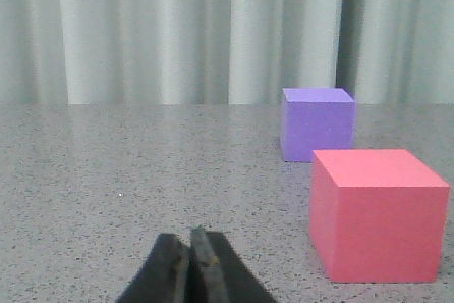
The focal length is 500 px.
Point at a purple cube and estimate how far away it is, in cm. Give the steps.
Position in the image: (317, 113)
Endpoints: (281, 124), (353, 124)
Apparent size = 353 - 281 = 72 px
Actual size ~ 6.5 cm
Distance from the camera = focal length * actual size / apparent size = 500 * 6.5 / 72 = 45.1 cm
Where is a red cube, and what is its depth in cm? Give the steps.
Position in the image: (378, 202)
Endpoints: (309, 215), (445, 215)
Apparent size = 445 - 309 = 136 px
Actual size ~ 8.1 cm
Distance from the camera = focal length * actual size / apparent size = 500 * 8.1 / 136 = 29.8 cm
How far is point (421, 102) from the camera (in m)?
0.724
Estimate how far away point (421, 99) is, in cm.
72.3
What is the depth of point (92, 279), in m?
0.298
